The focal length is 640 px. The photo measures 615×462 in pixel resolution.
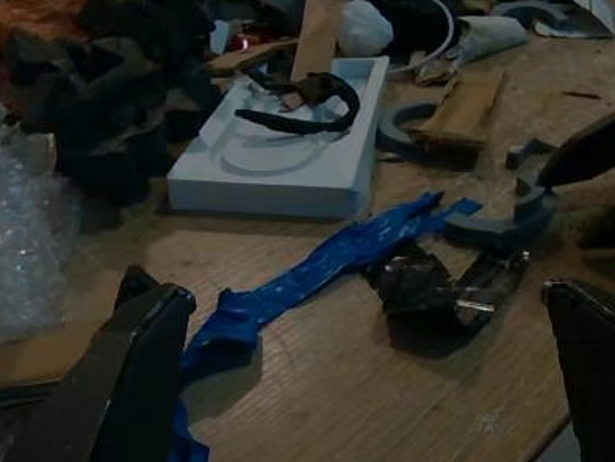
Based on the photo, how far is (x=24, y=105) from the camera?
36.2cm

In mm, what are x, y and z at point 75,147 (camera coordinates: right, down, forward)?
(-126, -45, 347)

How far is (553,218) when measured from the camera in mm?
324

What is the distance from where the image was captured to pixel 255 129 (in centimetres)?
40.0

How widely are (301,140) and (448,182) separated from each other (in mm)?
91

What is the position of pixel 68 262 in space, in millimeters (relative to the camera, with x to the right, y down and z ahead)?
(-124, 16, 331)

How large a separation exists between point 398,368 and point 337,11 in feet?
1.075

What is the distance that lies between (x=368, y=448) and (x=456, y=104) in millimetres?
268

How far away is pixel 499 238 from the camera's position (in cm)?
30.4

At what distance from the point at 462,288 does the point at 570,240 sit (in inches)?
2.71

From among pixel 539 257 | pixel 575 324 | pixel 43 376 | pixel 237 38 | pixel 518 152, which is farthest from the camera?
pixel 237 38

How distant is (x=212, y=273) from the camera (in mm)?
315

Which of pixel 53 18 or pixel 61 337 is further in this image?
pixel 53 18

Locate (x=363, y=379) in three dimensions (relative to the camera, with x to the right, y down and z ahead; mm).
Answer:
(22, 58, 250)

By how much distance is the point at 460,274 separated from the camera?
293 millimetres

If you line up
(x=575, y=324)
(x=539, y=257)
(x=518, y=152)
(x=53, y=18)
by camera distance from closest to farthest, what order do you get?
1. (x=575, y=324)
2. (x=539, y=257)
3. (x=518, y=152)
4. (x=53, y=18)

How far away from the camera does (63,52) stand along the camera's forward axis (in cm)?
38.9

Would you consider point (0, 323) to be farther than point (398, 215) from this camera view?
No

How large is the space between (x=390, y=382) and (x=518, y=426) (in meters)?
0.050

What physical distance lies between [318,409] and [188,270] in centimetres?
11.1

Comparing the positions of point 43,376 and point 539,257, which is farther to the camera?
point 539,257

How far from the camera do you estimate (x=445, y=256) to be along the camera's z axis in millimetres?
307

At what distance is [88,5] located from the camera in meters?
0.447
